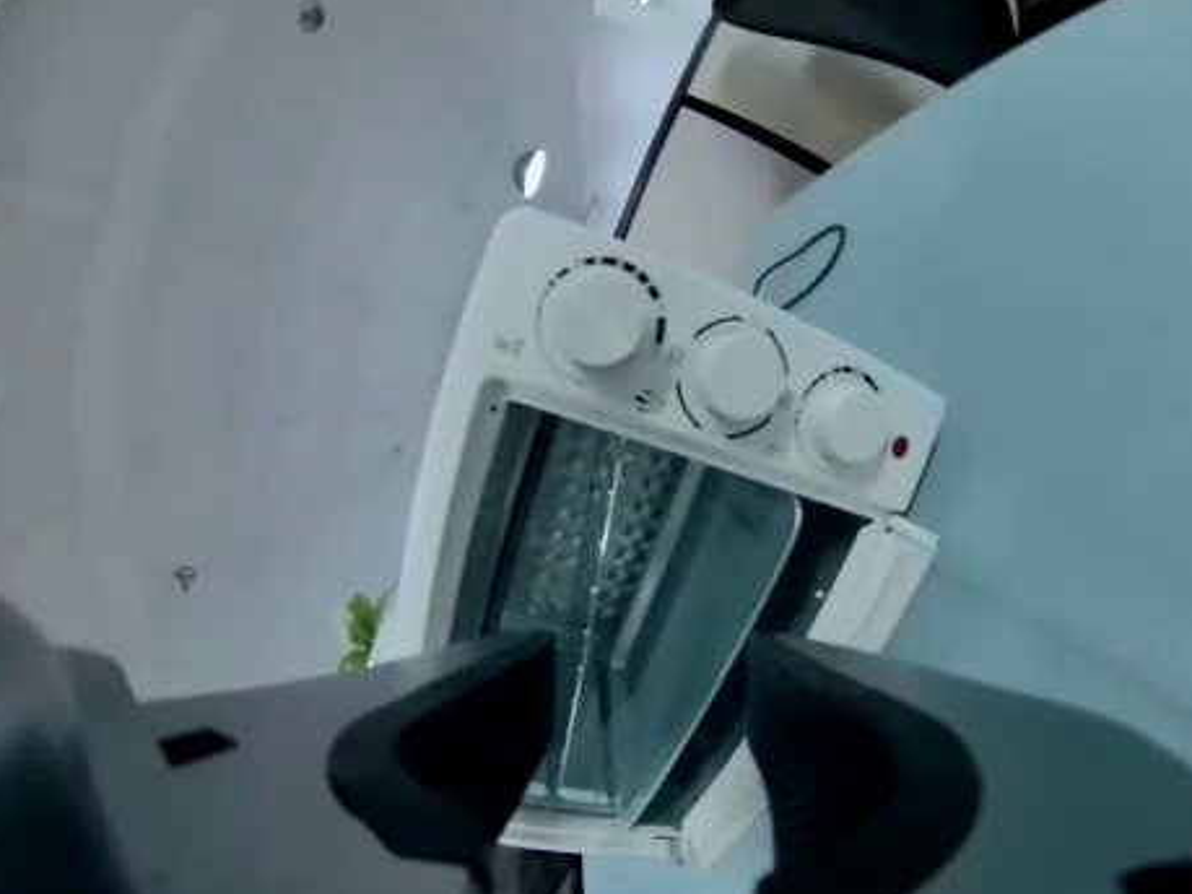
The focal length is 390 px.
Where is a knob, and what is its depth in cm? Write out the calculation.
Pixel: (736, 372)
Edges: (715, 421), (755, 325)
Apparent size = sqrt((755 - 715)**2 + (421 - 325)**2) = 104 px
Real size ~ 4.4 cm
Depth = focal length * real size / apparent size = 390 * 4.4 / 104 = 16.5 cm
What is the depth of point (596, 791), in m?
0.273
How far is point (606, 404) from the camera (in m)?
0.167
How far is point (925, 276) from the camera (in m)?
0.268
